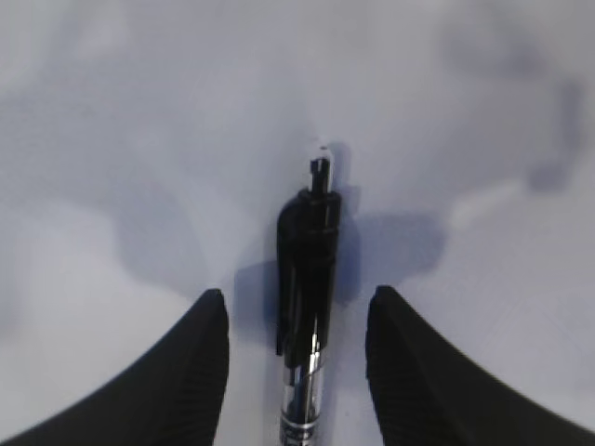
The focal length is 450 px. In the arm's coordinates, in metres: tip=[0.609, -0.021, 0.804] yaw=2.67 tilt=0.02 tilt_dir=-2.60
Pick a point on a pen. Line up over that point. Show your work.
Pen: pixel (307, 280)
Where the gripper would land: (295, 301)
Error right in the image ~ 0.004 m
Error up in the image ~ 0.006 m
Image right, in the arm's axes = (cos(yaw), sin(yaw)) = (cos(2.67), sin(2.67)) = (-0.891, 0.454)
Image up, in the arm's axes = (-sin(yaw), cos(yaw)) = (-0.454, -0.891)
Move = error right * image right + error up * image up = 0.004 * (-0.891, 0.454) + 0.006 * (-0.454, -0.891) = (-0.006, -0.004) m
New position = tip + move = (0.609, -0.021) + (-0.006, -0.004) = (0.603, -0.025) m
Distance to move = sqrt((-0.006)**2 + (-0.004)**2) = 0.007 m
Lined up to begin with (within 0.02 m)? 0.007 < 0.02, so yes
